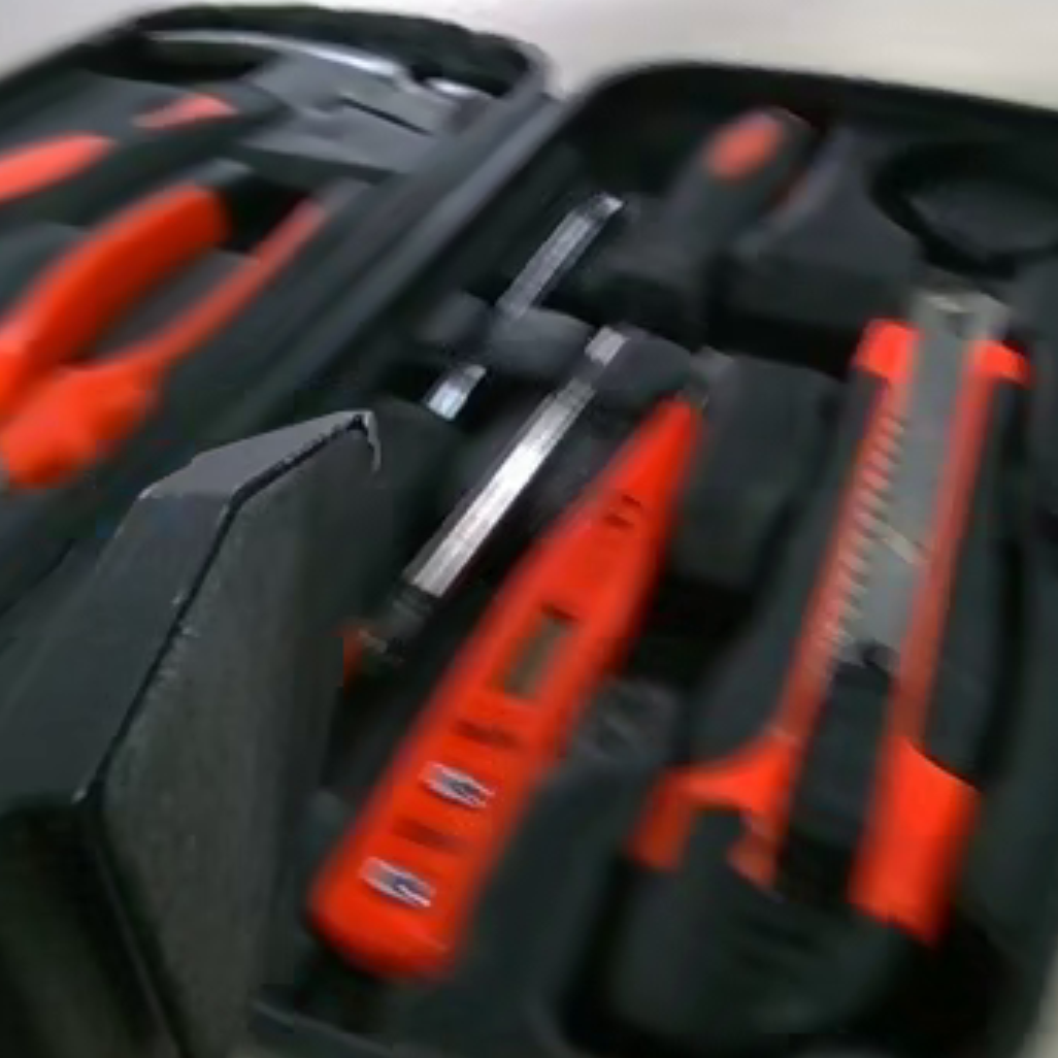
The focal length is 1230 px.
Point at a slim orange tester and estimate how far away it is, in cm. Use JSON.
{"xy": [515, 716], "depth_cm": 16.3}
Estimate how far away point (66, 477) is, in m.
0.192
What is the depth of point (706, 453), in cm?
20.5
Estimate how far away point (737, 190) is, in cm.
26.6
